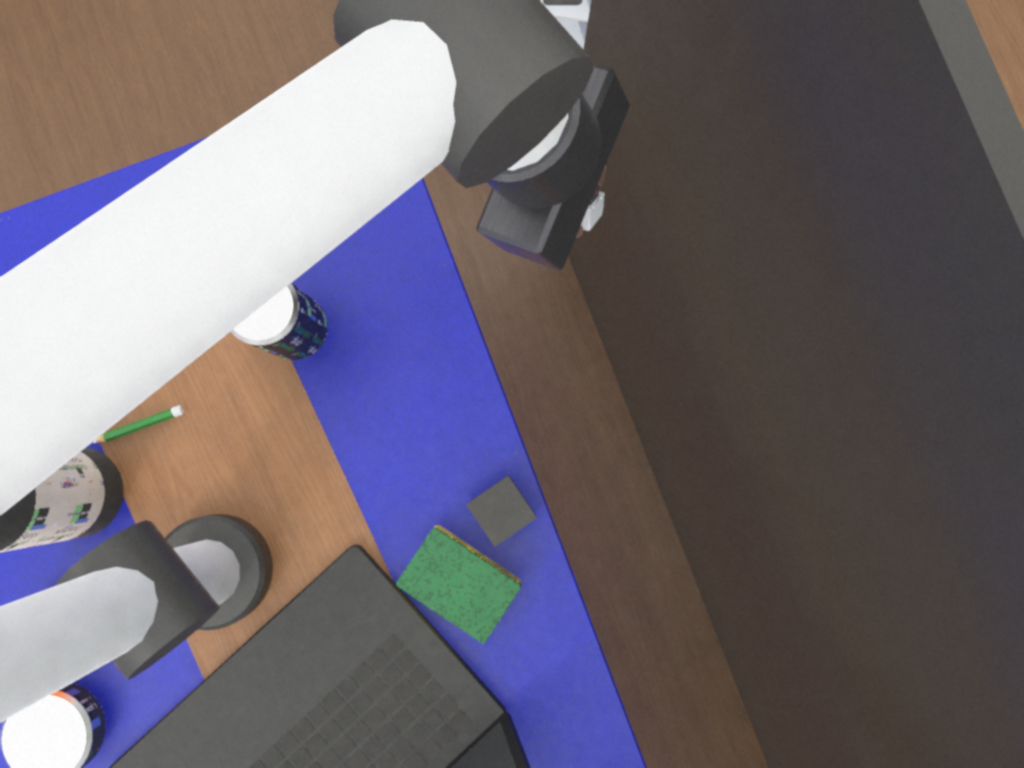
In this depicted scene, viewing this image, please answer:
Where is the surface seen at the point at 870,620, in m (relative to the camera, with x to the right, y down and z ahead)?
(0.323, 0.213, 0.781)

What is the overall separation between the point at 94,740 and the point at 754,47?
815 millimetres

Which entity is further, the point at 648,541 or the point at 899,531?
the point at 648,541

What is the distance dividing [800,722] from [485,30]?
46.12 inches

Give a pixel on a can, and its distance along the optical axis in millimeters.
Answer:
(286, 325), 739 millimeters

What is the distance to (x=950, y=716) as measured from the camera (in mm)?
679

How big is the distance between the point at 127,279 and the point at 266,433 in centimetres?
57.9

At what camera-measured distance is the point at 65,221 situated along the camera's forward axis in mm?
874

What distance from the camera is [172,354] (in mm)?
308

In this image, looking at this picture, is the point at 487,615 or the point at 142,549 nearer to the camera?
the point at 142,549

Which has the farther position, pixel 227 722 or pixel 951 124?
pixel 227 722

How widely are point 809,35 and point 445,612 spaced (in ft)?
1.843

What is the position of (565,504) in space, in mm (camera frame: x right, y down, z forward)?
(108, 244, 1750)

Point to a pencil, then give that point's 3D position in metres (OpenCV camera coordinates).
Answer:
[140, 424], at (-0.363, 0.040, 0.846)

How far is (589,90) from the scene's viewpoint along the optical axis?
0.509 m

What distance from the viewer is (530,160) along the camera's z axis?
0.451m

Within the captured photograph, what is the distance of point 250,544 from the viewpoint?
2.657 ft

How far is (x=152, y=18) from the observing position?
72.57 inches

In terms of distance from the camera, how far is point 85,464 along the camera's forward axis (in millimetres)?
794
